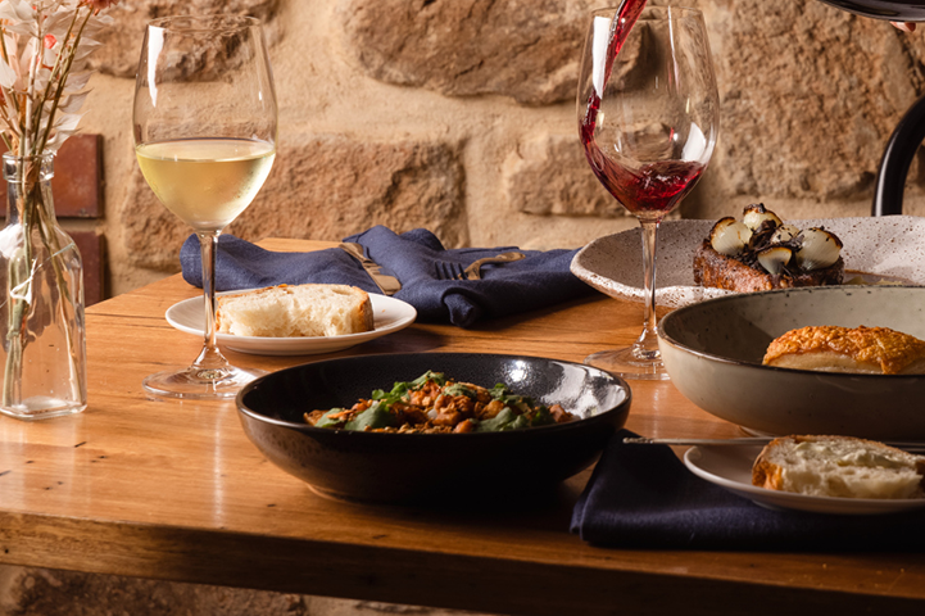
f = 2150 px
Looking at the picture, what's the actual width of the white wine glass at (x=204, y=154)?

Looks like 0.076m.

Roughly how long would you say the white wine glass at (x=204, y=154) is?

It measures roughly 0.215m.

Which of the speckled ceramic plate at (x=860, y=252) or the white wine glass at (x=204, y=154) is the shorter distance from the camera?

The white wine glass is in front.

